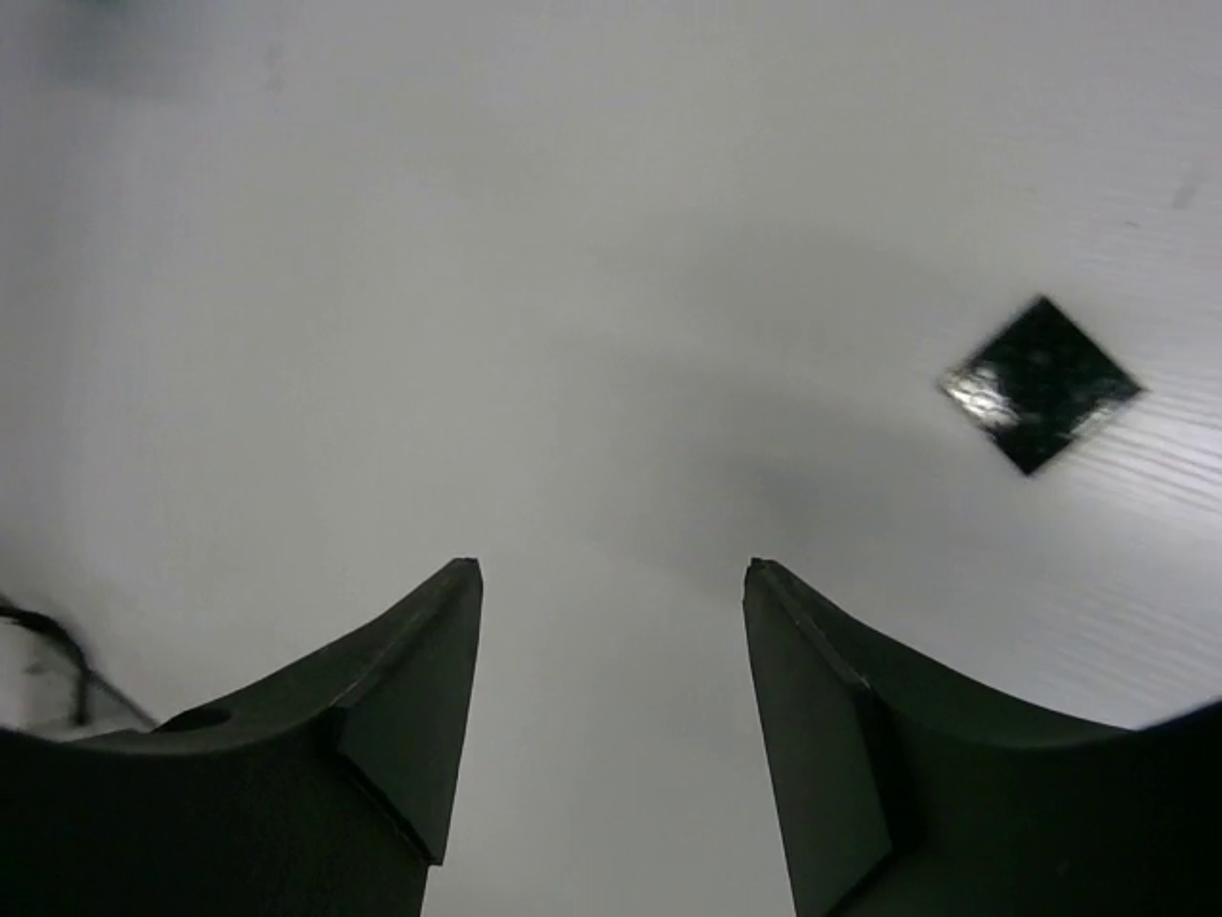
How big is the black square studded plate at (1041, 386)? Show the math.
Physical span ≈ 4.7 cm
Edges: (993, 338), (1086, 434)
Span in the image = √((1086 - 993)² + (434 - 338)²) = 134 px
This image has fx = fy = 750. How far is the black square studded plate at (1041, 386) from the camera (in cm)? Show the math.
Distance = focal length × physical span / span in the image = 750 × 4.7 / 134 = 26.3 cm
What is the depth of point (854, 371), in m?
0.30
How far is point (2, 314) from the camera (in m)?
0.63
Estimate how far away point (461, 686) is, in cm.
12.9
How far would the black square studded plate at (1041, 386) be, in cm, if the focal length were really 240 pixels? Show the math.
Distance = focal length × physical span / span in the image = 240 × 4.7 / 134 = 8.4 cm
